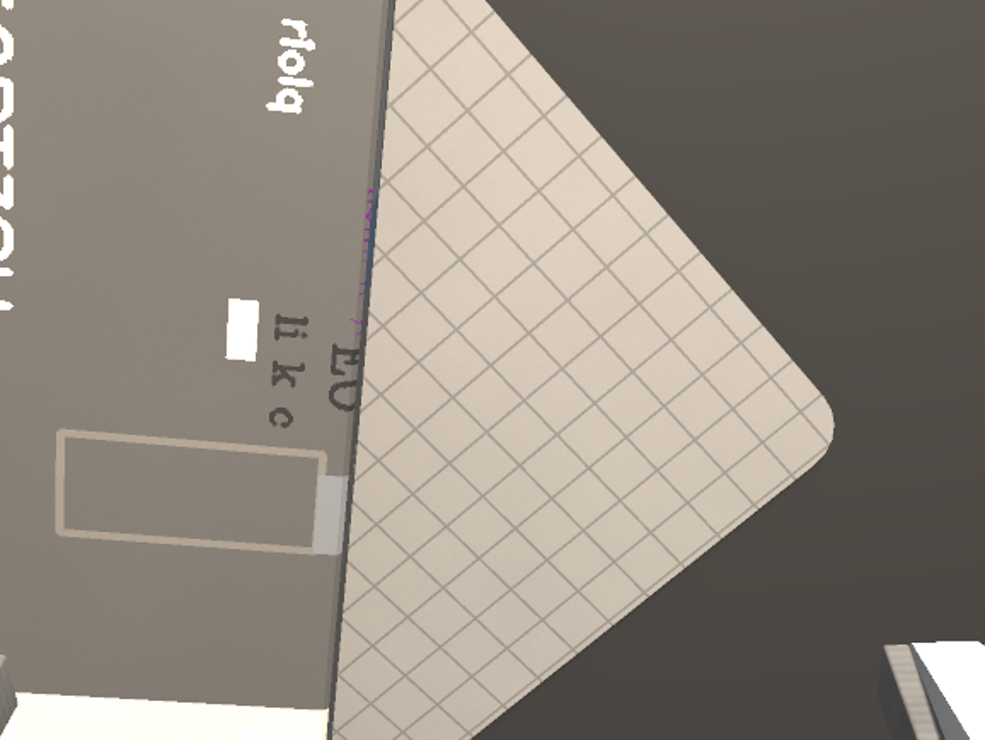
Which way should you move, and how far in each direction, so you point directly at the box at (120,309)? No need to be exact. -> Left by 5cm; up by 0cm
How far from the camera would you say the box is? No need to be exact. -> Approx. 18cm
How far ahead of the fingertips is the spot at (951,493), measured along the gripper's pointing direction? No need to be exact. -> Approx. 10cm
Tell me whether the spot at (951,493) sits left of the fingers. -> No
